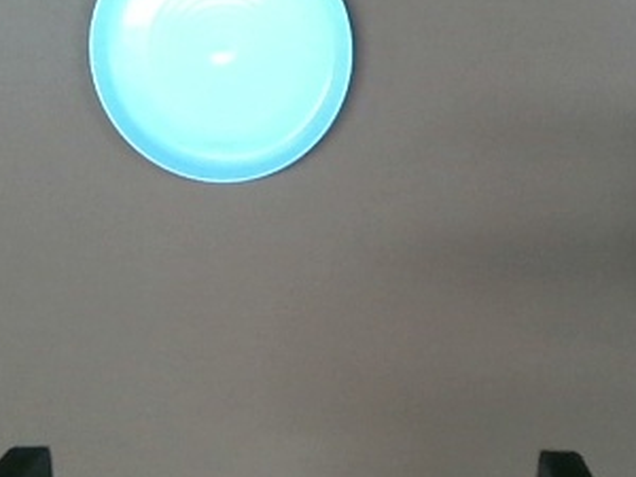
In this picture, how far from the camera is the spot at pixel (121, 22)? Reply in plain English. From where the picture was taken, the spot at pixel (121, 22) is about 583 mm away.
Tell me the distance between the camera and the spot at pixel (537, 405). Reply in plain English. The distance from the camera to the spot at pixel (537, 405) is 643 mm.
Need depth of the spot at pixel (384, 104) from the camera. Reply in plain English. The camera sees the spot at pixel (384, 104) at a depth of 595 mm.
